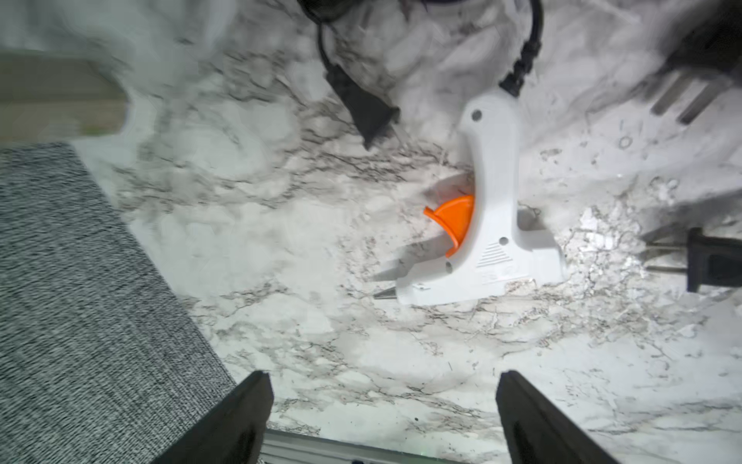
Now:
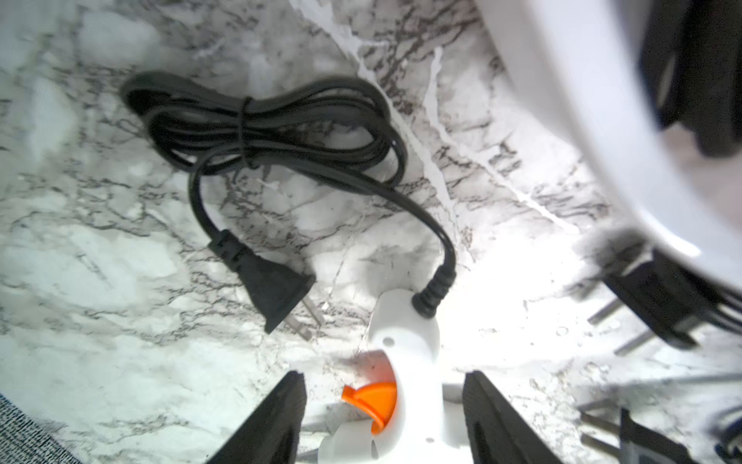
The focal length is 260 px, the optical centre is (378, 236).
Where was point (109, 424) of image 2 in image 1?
[229, 296]
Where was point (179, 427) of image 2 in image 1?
[279, 295]
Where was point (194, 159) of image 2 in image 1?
[319, 14]
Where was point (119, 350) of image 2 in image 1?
[244, 219]
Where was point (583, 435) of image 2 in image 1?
[650, 269]
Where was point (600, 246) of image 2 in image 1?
[664, 34]
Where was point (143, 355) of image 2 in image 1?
[260, 221]
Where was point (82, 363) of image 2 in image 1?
[217, 234]
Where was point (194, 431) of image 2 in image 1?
[290, 298]
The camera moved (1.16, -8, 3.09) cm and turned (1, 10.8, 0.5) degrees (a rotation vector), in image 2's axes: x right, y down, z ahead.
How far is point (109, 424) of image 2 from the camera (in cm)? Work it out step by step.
In image 1: (229, 296)
Lens distortion: small, but non-square pixels can throw off triangulation
Estimated depth ≈ 21.9 cm
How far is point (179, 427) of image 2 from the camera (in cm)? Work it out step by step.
In image 1: (279, 295)
Lens distortion: small, but non-square pixels can throw off triangulation
Estimated depth ≈ 20.4 cm
